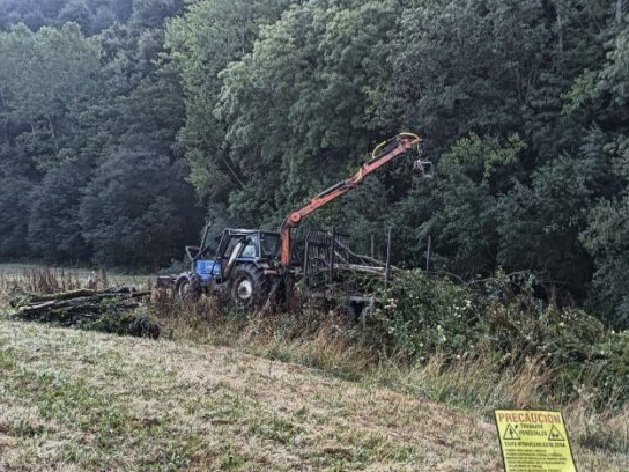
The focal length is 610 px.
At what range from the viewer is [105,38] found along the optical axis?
163 feet

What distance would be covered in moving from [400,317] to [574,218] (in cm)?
1056

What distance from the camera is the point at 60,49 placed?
46099 millimetres

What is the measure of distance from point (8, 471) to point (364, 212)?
19.4m

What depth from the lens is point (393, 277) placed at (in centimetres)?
974

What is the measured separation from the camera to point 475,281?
10.1m

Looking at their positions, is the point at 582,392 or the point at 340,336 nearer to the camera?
the point at 582,392

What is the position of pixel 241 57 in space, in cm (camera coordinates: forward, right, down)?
(3076, -364, -895)

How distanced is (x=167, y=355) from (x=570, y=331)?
4654 mm

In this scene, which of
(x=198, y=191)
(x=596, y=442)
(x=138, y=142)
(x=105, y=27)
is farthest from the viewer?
(x=105, y=27)

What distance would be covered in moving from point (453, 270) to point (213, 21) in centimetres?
1974

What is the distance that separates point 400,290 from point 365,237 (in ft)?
38.6

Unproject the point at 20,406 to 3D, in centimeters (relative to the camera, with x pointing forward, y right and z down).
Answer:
(407, -188, 109)

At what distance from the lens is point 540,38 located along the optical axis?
1991cm

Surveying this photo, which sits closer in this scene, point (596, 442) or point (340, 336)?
point (596, 442)

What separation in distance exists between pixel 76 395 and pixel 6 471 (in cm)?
128

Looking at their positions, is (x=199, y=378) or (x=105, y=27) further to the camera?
(x=105, y=27)

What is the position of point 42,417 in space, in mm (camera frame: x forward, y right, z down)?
(3910, -1673, 1116)

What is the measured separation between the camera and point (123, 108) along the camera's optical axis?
40615 mm

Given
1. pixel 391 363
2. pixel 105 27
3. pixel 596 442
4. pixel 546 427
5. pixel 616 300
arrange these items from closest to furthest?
pixel 546 427
pixel 596 442
pixel 391 363
pixel 616 300
pixel 105 27

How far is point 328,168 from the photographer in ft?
82.1

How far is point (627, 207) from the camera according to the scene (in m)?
15.2

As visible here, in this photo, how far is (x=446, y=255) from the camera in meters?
20.5
